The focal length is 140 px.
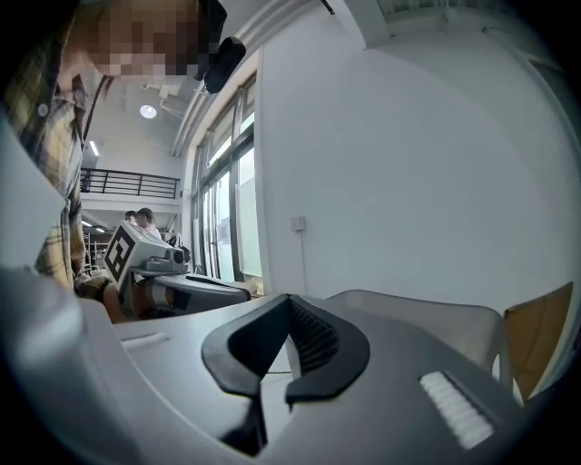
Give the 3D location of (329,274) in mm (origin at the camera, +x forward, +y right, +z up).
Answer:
(681, 198, -240)

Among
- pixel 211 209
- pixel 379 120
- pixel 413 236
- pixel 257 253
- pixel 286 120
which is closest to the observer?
pixel 413 236

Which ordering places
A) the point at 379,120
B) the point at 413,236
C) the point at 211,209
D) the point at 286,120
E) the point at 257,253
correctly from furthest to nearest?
the point at 211,209
the point at 257,253
the point at 286,120
the point at 379,120
the point at 413,236

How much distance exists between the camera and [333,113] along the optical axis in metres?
0.640

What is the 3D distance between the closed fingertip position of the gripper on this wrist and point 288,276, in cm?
78.4

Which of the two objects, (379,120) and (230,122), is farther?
(230,122)

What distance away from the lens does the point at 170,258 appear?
0.498 ft

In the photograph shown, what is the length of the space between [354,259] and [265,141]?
3.503 feet

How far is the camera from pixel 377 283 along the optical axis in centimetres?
53.2

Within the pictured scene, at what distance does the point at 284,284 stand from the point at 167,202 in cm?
490.5

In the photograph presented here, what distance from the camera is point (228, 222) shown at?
1.976 m

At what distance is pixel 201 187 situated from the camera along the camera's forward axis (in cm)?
280.4

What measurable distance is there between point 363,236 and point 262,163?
2.923 ft

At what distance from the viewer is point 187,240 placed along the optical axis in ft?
10.752

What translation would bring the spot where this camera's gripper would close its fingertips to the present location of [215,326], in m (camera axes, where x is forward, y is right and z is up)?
(-0.054, -0.029, 0.006)

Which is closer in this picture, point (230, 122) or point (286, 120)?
point (286, 120)

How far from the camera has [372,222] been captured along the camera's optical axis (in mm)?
553

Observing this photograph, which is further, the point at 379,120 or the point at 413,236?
the point at 379,120

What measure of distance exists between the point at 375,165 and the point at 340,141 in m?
0.232

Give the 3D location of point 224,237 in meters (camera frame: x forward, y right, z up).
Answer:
(2.067, -1.057, -0.141)

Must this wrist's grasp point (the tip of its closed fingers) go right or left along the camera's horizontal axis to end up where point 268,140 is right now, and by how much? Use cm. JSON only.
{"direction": "left", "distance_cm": 17.4}

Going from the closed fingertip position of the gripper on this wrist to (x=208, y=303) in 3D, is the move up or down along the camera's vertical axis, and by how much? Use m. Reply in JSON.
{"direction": "down", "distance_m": 0.021}

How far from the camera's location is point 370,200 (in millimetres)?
557

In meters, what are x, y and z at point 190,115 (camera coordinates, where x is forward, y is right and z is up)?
(2.632, -2.781, 3.116)

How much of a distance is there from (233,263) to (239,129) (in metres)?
2.174

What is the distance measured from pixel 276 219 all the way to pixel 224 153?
1899 mm

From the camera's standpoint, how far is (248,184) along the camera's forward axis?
5.573 feet
